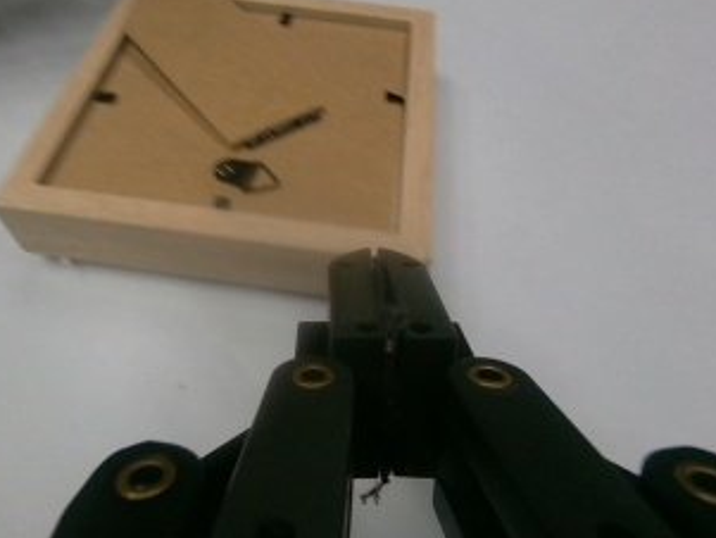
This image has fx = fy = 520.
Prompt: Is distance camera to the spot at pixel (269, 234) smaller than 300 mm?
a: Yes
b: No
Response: a

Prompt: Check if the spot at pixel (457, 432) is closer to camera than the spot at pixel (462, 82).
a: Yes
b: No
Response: a

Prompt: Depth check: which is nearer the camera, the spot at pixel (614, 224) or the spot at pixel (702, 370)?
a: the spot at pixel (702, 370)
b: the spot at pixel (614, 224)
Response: a

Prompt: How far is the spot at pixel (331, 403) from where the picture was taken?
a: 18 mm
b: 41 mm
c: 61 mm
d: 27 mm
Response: c

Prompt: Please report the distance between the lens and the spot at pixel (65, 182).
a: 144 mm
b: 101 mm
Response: a

